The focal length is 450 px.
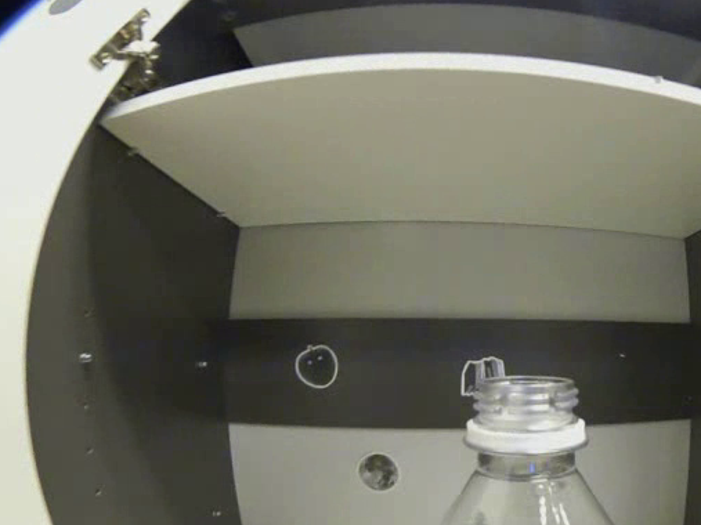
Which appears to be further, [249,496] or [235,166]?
[249,496]

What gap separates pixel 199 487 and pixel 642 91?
48.4cm

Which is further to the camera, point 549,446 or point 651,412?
point 651,412

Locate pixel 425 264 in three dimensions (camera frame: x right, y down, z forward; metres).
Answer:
(0.074, 0.002, 0.437)

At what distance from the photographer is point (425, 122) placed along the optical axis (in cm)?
27.4

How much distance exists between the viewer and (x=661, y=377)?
1.147 ft

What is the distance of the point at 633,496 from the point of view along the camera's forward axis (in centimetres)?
31.7

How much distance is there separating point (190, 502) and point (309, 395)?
169 millimetres

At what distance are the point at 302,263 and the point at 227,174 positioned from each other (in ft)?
0.472

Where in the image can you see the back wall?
(416, 372)

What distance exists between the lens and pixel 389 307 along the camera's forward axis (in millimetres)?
430

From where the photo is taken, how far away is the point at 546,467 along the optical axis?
3.57 inches

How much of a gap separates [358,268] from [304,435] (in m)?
0.194

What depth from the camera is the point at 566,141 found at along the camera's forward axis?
26.8 centimetres

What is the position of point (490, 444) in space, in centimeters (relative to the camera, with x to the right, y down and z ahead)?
(3.3, 5.2, 9.8)

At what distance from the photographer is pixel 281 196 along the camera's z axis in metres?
0.410

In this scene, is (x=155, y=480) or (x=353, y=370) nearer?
(x=155, y=480)

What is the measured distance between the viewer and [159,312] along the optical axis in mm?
347
